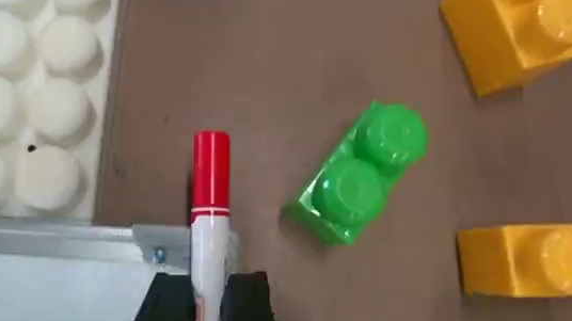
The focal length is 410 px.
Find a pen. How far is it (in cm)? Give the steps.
Position in the image: (208, 224)
Edge pixels: (190, 273), (226, 274)
Span in the image = sqrt((226 - 190)^2 + (274 - 273)^2) = 36 px
Actual span ≈ 1.2 cm
Depth = focal length * actual span / span in the image = 410 * 1.2 / 36 = 13.7 cm
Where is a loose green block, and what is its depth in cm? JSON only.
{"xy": [359, 177], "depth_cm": 16.4}
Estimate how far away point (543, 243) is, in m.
0.169
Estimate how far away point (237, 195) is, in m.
0.215
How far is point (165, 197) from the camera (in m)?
0.212
